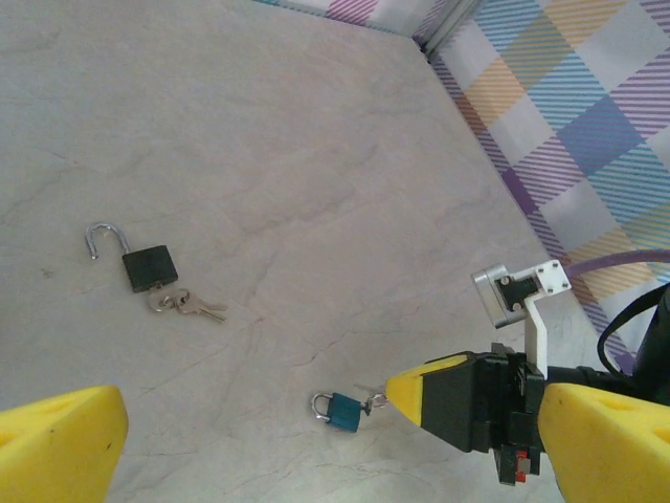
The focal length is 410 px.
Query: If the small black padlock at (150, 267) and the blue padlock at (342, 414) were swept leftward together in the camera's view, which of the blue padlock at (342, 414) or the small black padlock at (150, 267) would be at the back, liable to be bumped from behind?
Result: the blue padlock
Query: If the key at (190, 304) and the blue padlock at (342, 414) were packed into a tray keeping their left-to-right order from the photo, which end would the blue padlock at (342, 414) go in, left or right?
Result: right
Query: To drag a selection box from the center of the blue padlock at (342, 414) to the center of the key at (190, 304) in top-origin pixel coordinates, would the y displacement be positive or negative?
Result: negative
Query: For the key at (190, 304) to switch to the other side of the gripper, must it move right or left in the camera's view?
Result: right
